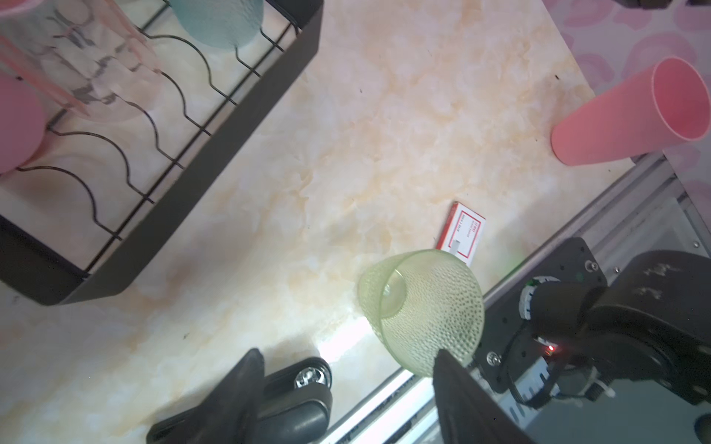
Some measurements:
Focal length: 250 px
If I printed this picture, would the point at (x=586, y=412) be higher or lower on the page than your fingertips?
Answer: lower
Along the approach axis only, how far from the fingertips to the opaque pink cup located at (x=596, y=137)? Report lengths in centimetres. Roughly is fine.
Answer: 23 centimetres
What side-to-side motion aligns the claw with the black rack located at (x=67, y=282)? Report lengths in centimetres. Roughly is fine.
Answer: left 19 centimetres
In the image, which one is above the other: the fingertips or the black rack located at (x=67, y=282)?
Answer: the black rack located at (x=67, y=282)
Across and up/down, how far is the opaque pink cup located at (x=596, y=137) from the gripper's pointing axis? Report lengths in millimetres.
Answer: right 281 millimetres, up 41 millimetres
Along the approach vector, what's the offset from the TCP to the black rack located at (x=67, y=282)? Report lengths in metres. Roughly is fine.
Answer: 0.07 metres
